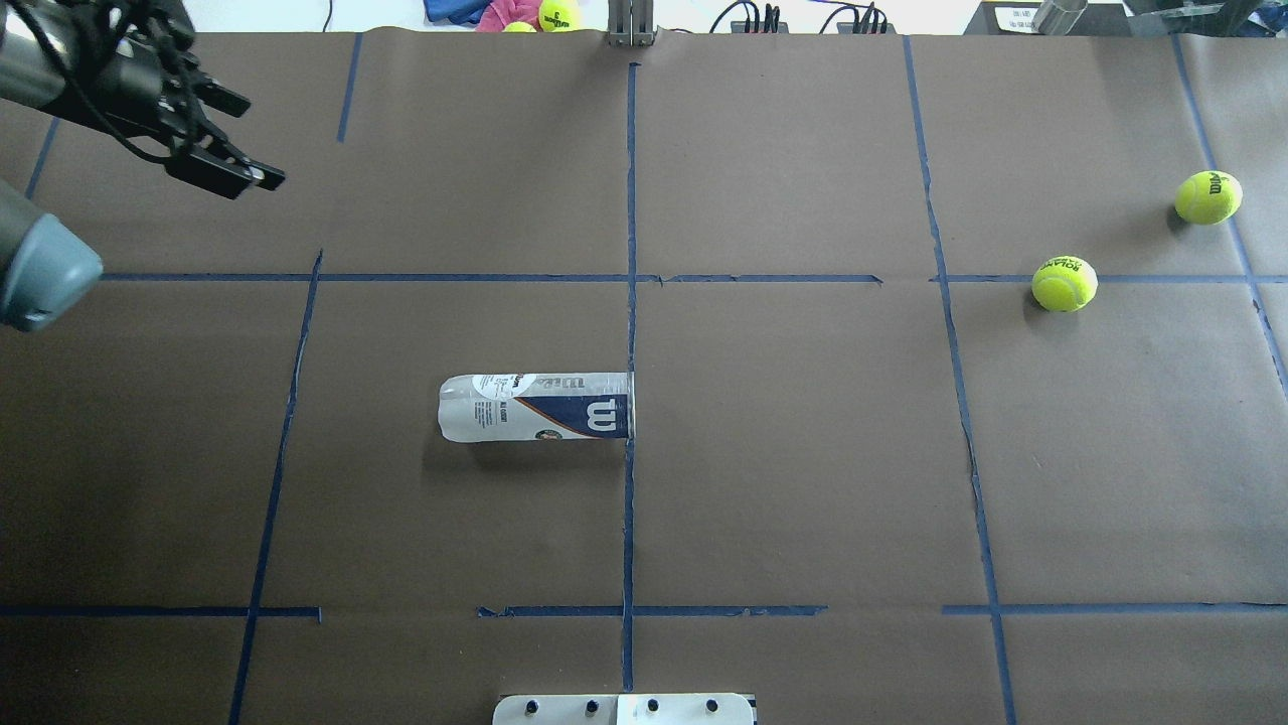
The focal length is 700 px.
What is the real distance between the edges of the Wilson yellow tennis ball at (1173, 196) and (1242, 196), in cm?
6.9
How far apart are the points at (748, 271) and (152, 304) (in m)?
0.750
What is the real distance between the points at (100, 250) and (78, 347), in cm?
13.4
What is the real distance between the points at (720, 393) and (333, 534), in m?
0.468
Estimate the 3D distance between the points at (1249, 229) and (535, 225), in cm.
94.3
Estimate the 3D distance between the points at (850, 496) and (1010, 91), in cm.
64.9
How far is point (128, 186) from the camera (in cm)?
93.5
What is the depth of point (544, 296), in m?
0.889
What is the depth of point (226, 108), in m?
0.983
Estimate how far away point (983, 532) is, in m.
0.789
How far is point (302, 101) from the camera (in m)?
0.986
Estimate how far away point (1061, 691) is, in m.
0.735
